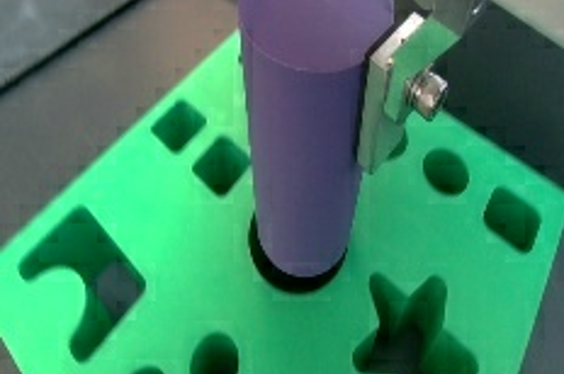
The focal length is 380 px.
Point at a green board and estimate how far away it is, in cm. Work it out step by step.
Position in the image: (137, 312)
Endpoints: (37, 217), (518, 366)
Span in pixels = sqrt((518 - 37)^2 + (366 - 217)^2) = 504 px
Real span: about 24.9 cm
Depth = focal length * real span / span in pixels = 380 * 24.9 / 504 = 18.8 cm
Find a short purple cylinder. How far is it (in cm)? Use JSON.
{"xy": [309, 18], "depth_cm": 11.7}
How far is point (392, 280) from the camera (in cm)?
18.9
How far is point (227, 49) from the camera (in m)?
0.271
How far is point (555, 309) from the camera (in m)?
0.233
